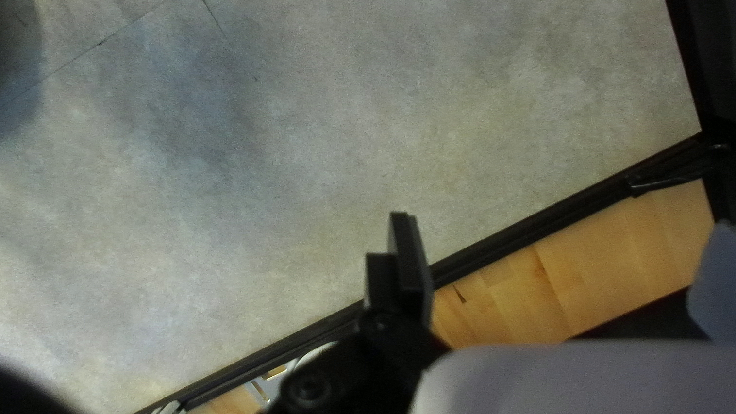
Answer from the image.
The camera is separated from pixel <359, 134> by 41.8 centimeters.
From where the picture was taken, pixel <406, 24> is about 38.8 centimeters away.
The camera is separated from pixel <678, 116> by 44.4 centimeters.
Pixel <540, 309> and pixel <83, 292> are 42.9 centimeters apart.
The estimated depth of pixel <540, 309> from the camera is 51.6 centimeters.
